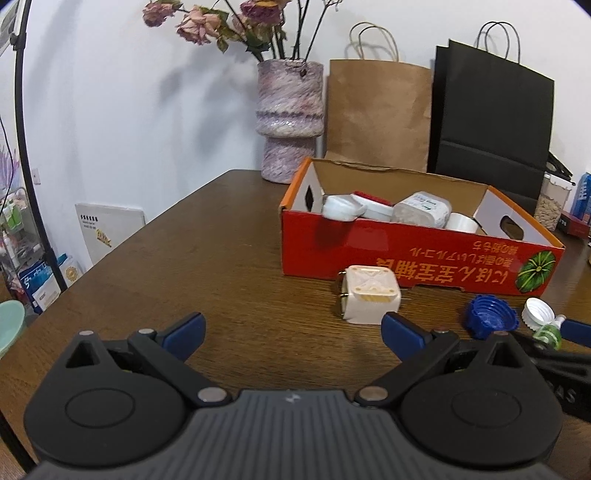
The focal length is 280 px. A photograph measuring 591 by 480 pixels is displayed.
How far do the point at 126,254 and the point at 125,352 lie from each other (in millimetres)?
258

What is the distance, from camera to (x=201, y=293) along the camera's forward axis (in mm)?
242

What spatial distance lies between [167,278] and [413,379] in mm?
251

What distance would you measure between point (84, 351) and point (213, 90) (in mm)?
654

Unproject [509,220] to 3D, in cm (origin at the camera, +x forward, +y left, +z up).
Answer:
(32.1, -32.3, 3.9)

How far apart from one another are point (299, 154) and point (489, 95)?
38.7cm

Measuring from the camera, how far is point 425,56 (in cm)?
42.6

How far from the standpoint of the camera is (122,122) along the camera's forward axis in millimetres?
654

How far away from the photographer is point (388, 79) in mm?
429

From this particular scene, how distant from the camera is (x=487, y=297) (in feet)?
0.69

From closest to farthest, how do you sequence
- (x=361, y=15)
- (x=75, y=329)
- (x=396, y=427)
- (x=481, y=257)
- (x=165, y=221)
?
(x=396, y=427), (x=75, y=329), (x=481, y=257), (x=165, y=221), (x=361, y=15)

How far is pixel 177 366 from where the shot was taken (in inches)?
2.77

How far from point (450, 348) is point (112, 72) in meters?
0.96

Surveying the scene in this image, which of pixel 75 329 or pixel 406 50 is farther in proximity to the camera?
pixel 406 50

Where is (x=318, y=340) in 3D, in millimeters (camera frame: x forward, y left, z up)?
(201, -18, -71)

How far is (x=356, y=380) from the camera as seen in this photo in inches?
6.61

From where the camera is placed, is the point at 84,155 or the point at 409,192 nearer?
the point at 409,192

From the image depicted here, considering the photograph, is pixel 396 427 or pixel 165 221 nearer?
pixel 396 427

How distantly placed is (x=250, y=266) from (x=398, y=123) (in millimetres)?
385

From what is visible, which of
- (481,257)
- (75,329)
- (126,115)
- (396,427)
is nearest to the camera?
(396,427)

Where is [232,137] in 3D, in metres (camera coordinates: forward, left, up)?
(0.617, 0.149, 0.261)

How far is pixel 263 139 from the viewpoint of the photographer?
60.4 centimetres

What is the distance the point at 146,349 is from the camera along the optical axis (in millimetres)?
77
